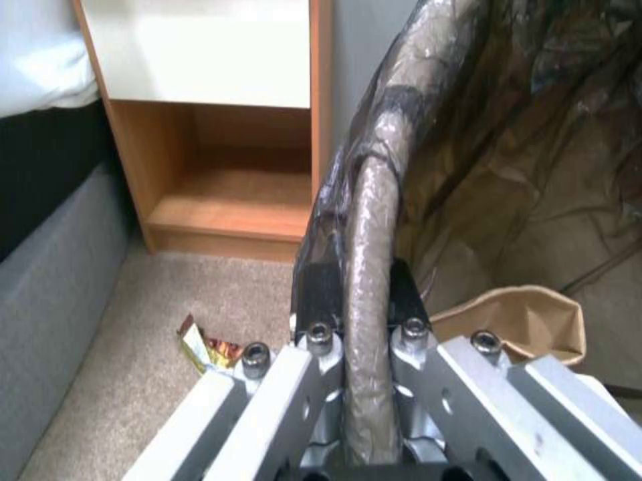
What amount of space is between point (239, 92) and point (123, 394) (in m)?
0.42

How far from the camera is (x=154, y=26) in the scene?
0.50 metres

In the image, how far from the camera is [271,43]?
0.49 meters

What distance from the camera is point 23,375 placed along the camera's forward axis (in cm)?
45.4

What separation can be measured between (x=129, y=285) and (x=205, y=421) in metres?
0.71

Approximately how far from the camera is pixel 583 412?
0.231 ft

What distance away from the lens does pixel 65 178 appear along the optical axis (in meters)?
0.53

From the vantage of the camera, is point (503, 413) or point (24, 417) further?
point (24, 417)

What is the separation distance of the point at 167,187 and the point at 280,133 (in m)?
0.31

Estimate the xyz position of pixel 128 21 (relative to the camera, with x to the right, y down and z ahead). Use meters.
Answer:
(-0.292, -0.249, 0.497)

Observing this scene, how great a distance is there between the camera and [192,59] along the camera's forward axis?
51.4 centimetres

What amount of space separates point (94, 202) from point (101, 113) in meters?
0.12

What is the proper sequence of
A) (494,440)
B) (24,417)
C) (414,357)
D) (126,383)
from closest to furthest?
1. (494,440)
2. (414,357)
3. (24,417)
4. (126,383)

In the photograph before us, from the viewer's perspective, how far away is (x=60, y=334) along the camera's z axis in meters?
0.52

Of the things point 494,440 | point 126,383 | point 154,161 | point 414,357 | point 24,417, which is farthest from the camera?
point 154,161

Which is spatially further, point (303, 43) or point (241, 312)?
point (241, 312)

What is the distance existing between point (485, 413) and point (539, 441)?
0.01m

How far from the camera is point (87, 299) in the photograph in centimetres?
58.4

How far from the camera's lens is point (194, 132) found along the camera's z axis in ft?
2.86

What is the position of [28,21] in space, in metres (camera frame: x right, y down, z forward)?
(-0.403, -0.225, 0.452)

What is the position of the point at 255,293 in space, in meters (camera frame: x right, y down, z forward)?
(-0.134, 0.086, 0.683)

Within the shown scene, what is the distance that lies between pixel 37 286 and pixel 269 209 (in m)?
0.42

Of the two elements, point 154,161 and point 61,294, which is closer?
point 61,294
